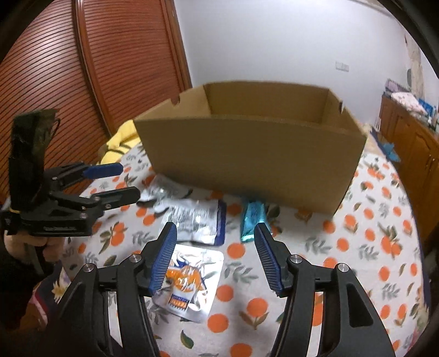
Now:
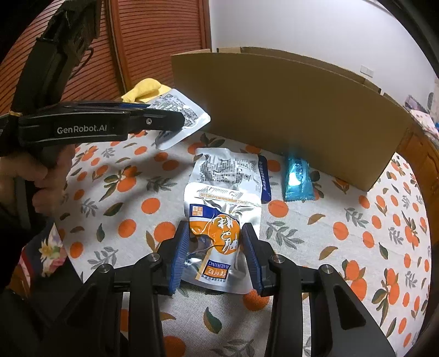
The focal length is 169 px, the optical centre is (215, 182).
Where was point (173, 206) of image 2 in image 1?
hidden
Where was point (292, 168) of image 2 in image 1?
[248, 213]
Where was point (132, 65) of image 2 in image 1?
[112, 108]
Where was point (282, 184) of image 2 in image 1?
[240, 228]
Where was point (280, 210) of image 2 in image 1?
[238, 252]
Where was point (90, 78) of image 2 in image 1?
[75, 126]
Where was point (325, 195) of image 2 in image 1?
[283, 230]
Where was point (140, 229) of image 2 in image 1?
hidden
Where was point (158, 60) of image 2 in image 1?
[137, 98]
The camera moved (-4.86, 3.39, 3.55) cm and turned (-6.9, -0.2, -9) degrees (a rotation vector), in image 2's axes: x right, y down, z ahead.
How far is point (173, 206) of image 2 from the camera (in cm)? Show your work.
Same point in image 1: hidden, so can't triangulate
Depth ≈ 16.6 cm
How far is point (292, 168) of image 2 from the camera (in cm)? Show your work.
Same point in image 1: (248, 213)
Lens distortion: too large to triangulate
Depth ≈ 17.3 cm
